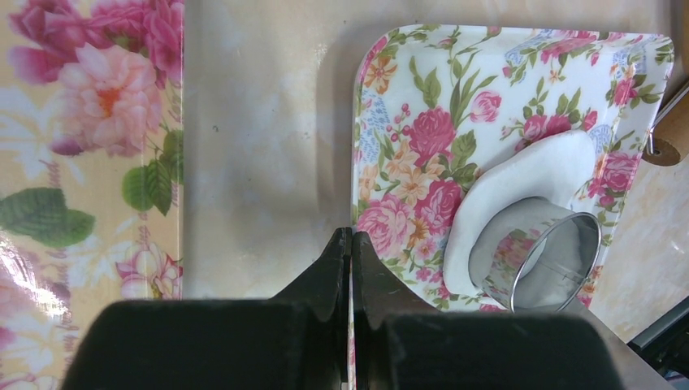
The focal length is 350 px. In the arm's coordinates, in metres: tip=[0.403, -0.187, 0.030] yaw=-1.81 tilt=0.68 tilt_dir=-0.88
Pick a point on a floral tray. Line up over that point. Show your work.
Floral tray: at (470, 89)
Going straight down, the gripper lands at: (338, 229)
Gap right in the image ≈ 0.064 m
Gap up in the image ≈ 0.060 m
Image right, in the arm's axes = (cos(yaw), sin(yaw)) = (cos(-1.81), sin(-1.81)) = (-0.237, -0.972)
Image up, in the arm's axes = (-sin(yaw), cos(yaw)) = (0.972, -0.237)
Move = gap right × image right + gap up × image up = 0.064 × (-0.237, -0.972) + 0.060 × (0.972, -0.237) = (0.043, -0.076) m
Target = tip + move = (0.403, -0.187) + (0.043, -0.076) = (0.446, -0.263) m
Length of the move = √(0.043² + (-0.076)²) = 0.087 m
Lined up before the move (within 0.02 m)? 0.087 ≥ 0.02, so no
